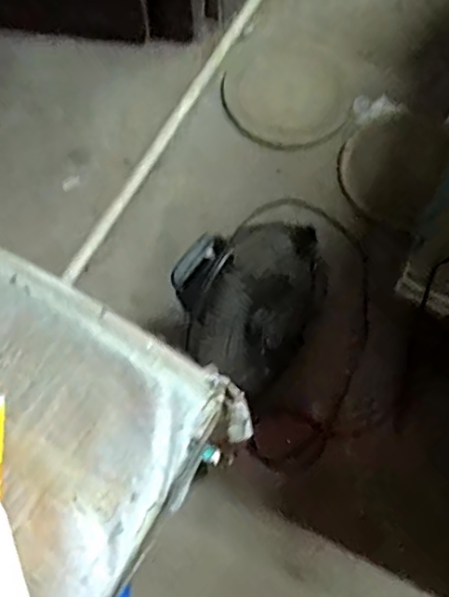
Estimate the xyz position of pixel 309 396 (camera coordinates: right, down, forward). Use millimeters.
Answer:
(163, 188, 1167)

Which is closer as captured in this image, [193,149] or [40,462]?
[40,462]

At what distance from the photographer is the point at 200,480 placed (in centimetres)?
114.6

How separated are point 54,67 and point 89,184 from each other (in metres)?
0.31

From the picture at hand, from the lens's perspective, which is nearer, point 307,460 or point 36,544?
point 36,544

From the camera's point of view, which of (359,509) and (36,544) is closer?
(36,544)

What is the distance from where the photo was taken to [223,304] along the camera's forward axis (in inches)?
35.37

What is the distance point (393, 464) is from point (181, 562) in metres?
0.42

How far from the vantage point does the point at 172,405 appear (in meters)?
0.65

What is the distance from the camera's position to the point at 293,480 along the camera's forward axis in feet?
3.76

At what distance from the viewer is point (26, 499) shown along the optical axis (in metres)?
0.62

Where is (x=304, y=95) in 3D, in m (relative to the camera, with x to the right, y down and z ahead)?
(0.187, -0.477, 1.376)

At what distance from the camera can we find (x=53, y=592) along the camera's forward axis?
59.2cm

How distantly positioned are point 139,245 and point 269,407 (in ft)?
1.39

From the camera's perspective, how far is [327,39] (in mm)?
1421

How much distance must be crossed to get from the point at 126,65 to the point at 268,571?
1080 millimetres

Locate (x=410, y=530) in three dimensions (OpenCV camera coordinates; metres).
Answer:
(0.328, 0.408, 1.083)

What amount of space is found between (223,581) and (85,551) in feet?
1.89

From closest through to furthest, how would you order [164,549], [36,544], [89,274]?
[36,544] < [164,549] < [89,274]

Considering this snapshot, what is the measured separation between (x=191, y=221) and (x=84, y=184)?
0.817ft

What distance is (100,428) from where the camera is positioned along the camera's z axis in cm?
64.2

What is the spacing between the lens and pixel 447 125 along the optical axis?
4.300 feet

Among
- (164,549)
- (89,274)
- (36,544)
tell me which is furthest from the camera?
(89,274)
